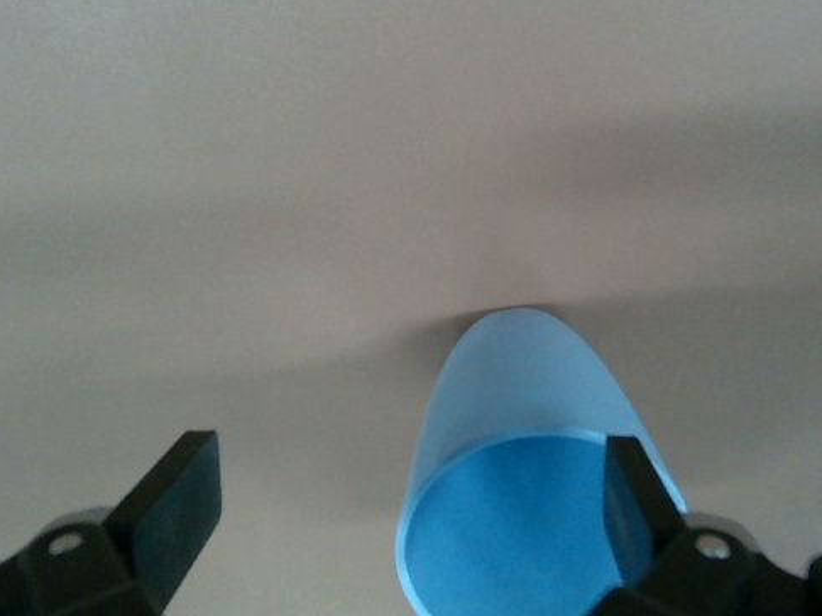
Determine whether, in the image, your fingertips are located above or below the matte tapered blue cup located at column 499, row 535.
Above.
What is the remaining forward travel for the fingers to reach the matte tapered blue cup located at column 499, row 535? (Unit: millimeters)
Around 47 mm.
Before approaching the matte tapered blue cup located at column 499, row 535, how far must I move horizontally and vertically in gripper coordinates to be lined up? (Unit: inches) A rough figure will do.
1 in right, then 2 in down.
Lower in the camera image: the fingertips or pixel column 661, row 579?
Pixel column 661, row 579.
